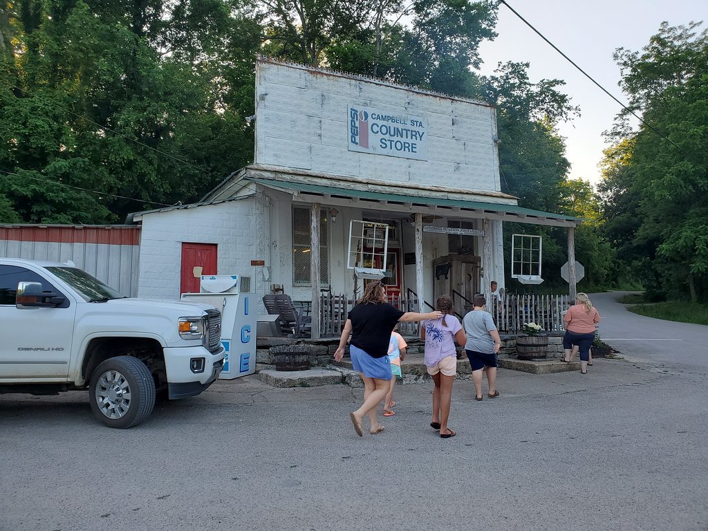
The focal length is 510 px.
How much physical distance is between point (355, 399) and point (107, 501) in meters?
4.44

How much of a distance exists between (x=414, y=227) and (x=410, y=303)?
8.20 feet

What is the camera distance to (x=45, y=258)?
1124 cm

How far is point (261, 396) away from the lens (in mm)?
7910

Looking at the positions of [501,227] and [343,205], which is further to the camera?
[501,227]

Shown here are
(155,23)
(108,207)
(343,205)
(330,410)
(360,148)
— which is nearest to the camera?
(330,410)

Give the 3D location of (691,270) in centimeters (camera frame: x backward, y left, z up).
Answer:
(-2456, -1625, -25)

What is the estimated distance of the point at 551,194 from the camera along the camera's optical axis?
93.0 feet

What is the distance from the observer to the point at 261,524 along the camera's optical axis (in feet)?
11.3

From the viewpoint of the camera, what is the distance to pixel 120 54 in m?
17.1

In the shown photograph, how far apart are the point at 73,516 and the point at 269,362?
6.66 meters

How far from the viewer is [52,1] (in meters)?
17.8

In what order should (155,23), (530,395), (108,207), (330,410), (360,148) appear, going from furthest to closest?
(155,23) > (108,207) > (360,148) > (530,395) > (330,410)

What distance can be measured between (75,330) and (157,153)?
1345cm

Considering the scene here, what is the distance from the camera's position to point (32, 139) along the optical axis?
580 inches

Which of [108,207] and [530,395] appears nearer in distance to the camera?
[530,395]

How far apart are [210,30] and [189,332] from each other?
2085 centimetres

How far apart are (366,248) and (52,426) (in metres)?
8.41

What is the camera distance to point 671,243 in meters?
25.6

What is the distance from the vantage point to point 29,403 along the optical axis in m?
7.29

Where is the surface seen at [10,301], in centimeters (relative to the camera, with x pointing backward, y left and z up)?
(-611, 412, -43)

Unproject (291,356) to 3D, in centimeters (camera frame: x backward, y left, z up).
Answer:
(-918, 113, -164)

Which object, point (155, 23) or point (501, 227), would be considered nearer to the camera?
point (501, 227)
